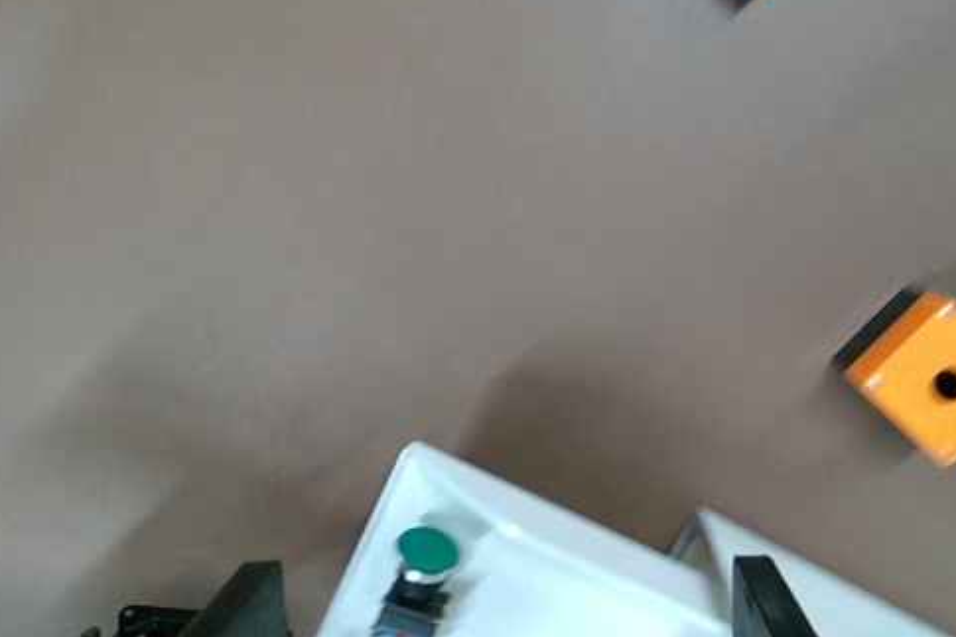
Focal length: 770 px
If a hook dragged the orange box at (x=923, y=361) horizontally until it reached the nearer side edge of the picture, would it move right or left?
A. right
B. left
A.
Gust hitting the orange box at (x=923, y=361) on its centre-facing side: would it move right or left in the photo?
A. left
B. right
B.
